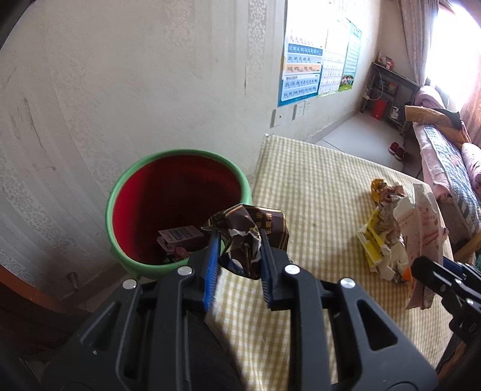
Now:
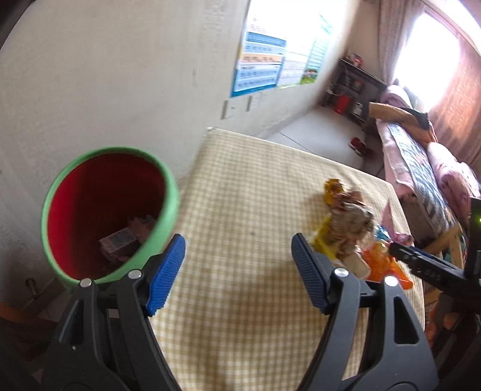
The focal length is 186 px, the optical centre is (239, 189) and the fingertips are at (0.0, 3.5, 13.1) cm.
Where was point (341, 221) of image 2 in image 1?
[389, 211]
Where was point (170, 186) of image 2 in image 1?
[244, 182]
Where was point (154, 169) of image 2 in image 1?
[225, 168]
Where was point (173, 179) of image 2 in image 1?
[245, 177]
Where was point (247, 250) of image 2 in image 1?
[310, 239]
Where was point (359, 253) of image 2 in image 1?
[402, 242]
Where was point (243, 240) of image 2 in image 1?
[307, 231]
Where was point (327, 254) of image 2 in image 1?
[378, 242]
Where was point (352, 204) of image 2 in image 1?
[397, 196]
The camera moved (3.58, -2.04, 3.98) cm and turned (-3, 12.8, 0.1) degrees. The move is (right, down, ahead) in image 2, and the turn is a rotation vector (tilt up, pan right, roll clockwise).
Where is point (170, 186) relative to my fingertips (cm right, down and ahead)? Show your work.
In image 1: (244, 182)
Lens distortion: too large to triangulate
Depth by eye ≈ 22.9 cm
Right of the camera ≈ -9.0 cm
Down from the camera ≈ -0.3 cm
From the fingertips = (right, down, depth) − fingertips = (-9.0, -0.3, 22.9) − (0.0, 3.5, 13.1) = (-9.0, -3.8, 9.8) cm
Between the fingers? no
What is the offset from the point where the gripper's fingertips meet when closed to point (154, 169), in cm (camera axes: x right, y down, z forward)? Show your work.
In image 1: (225, 168)
Lens distortion: too large to triangulate
Depth by eye ≈ 26.6 cm
Right of the camera ≈ -13.1 cm
Down from the camera ≈ -3.1 cm
From the fingertips = (right, down, depth) − fingertips = (-13.1, -3.1, 26.6) − (0.0, 3.5, 13.1) = (-13.1, -6.6, 13.5) cm
Between the fingers? no
